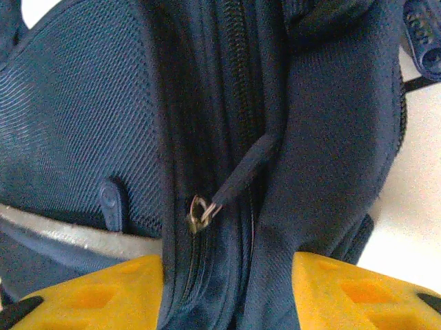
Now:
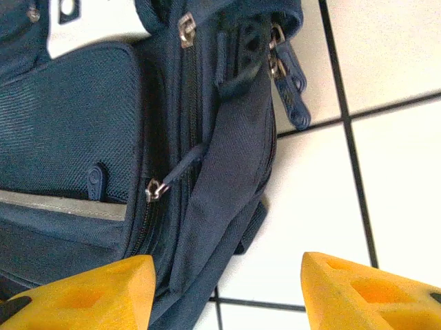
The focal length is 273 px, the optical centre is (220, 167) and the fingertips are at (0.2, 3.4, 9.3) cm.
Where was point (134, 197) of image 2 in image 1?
[172, 227]
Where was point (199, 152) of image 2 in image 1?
[266, 150]
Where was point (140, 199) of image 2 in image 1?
[182, 228]
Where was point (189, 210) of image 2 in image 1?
[259, 240]
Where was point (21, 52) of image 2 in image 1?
out of view
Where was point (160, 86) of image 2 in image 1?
[183, 45]
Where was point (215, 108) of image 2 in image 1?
[283, 69]
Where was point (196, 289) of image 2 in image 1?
out of view
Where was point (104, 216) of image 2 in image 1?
[132, 256]
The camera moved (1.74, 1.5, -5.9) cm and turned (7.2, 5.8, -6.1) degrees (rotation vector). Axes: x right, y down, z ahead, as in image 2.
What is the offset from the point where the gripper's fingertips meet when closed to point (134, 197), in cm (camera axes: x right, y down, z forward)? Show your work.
Same point in image 1: (172, 227)
Lens distortion: small
With the camera's turn undone = (172, 227) rotated by (-7.2, -5.8, 6.1) degrees = (132, 259)
Shift in y = 259 - 197 = 62 px
Pixels from centre = 259 - 167 = 92 px
Depth = (focal length * move down - pixels from centre * move ahead) / shift = (273 * 1.5 - 92 * (-5.9)) / 62 = (409.5 - (-542.8)) / 62 = 952.3 / 62 = 15.4 cm
Right of the camera = (x - centre x) * depth / focal length = (134 - 220) * 15.4 / 273 = -4.9 cm
Down from the camera = (y - centre y) * depth / focal length = (197 - 167) * 15.4 / 273 = 1.7 cm
From the fingertips = (right, down, depth) - fingertips = (-4.9, 1.7, 15.4) - (0.2, 3.4, 9.3) = (-5.1, -1.7, 6.1) cm
Between the fingers? no
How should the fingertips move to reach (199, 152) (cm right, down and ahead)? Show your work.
Same point in image 1: (266, 150)
Lens distortion: small
With the camera's turn undone = (266, 150) rotated by (-7.2, -5.8, 6.1) degrees = (238, 188)
Shift in x = 238 - 199 = 39 px
Pixels from centre = 238 - 220 = 18 px
Depth = (focal length * move right - pixels from centre * move ahead) / shift = (273 * 1.74 - 18 * (-5.9)) / 39 = (475.02 - (-106.2)) / 39 = 581.22 / 39 = 14.9 cm
Right of the camera = (x - centre x) * depth / focal length = (199 - 220) * 14.9 / 273 = -1.1 cm
Down from the camera = (y - centre y) * depth / focal length = (152 - 167) * 14.9 / 273 = -0.8 cm
From the fingertips = (right, down, depth) - fingertips = (-1.1, -0.8, 14.9) - (0.2, 3.4, 9.3) = (-1.3, -4.2, 5.6) cm
Between the fingers? no
